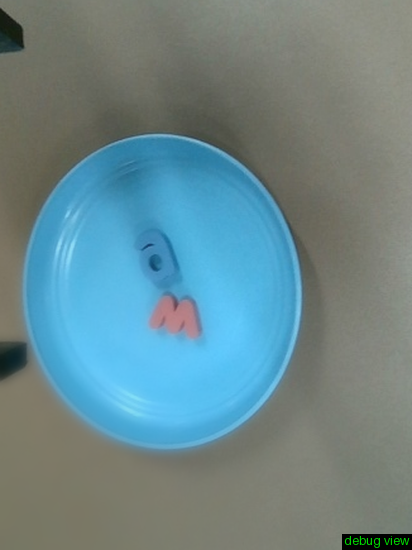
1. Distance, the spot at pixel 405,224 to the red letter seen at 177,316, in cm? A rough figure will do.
15cm
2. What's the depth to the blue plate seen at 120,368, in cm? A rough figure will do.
34cm
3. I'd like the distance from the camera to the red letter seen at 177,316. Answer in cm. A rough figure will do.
32cm
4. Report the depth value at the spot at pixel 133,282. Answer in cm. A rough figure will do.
34cm
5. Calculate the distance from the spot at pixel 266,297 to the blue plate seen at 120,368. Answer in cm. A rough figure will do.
11cm
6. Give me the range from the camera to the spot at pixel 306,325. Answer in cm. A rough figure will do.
30cm
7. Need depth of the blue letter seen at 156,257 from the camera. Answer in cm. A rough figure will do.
33cm
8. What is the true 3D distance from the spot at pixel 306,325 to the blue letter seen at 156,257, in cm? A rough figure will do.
11cm
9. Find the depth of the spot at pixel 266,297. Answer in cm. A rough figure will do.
30cm
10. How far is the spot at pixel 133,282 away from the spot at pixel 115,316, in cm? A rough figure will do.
3cm
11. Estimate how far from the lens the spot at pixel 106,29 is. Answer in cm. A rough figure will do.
34cm
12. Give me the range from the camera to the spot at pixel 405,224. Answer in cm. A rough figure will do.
28cm
